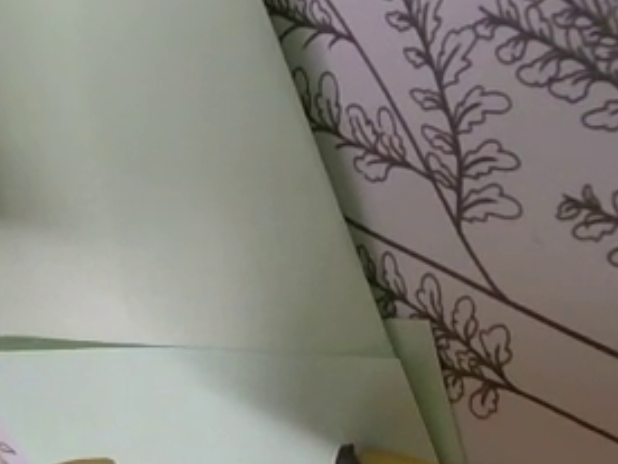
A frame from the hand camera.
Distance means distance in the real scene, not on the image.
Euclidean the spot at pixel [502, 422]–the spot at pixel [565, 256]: 18 mm
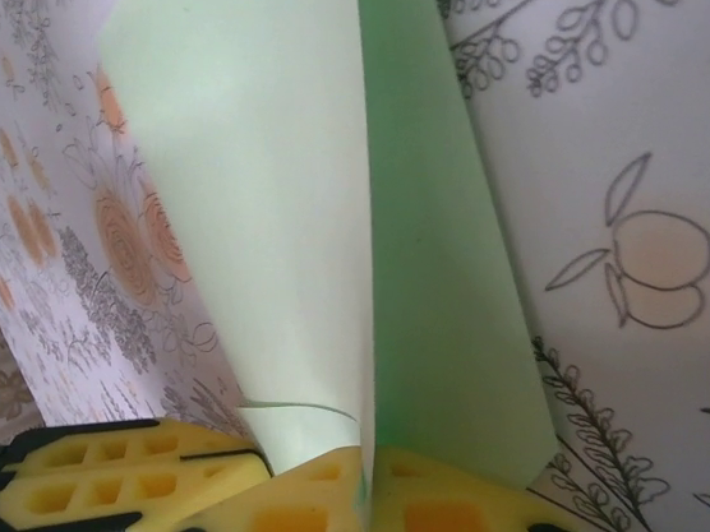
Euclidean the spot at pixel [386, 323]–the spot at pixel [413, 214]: 18 mm
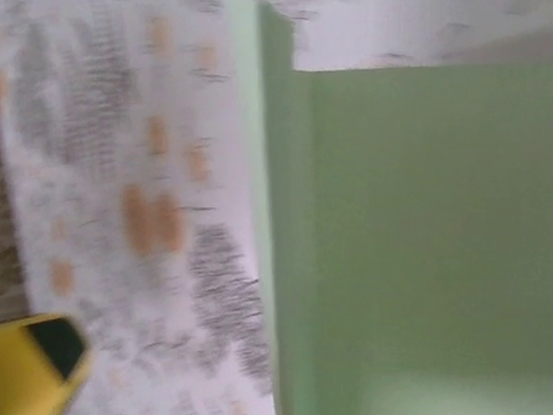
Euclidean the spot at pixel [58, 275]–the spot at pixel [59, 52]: 193 mm
